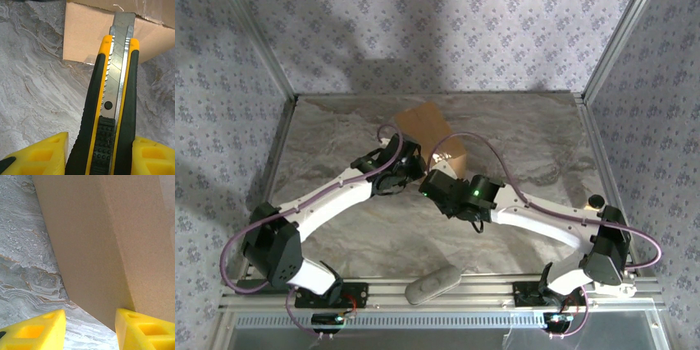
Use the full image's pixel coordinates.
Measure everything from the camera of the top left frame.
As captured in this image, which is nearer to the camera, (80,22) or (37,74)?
(80,22)

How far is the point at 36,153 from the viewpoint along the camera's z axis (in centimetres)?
6.9

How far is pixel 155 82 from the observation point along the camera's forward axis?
310 millimetres

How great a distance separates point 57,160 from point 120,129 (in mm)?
35

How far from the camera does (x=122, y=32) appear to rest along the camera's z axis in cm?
9.0

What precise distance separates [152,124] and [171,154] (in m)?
0.26

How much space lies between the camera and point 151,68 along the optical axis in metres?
0.31

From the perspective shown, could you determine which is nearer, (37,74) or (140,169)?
(140,169)

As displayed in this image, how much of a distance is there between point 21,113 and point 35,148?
196 mm

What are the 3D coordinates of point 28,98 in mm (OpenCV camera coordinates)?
(-102, 19, 251)

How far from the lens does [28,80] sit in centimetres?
25.5

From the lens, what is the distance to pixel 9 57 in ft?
0.83

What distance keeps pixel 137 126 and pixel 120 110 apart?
9.27 inches

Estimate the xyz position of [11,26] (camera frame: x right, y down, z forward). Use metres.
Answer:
(-0.136, -0.110, 0.260)

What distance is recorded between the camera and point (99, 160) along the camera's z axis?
0.246 ft

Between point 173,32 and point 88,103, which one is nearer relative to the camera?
point 88,103

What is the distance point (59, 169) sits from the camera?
61mm
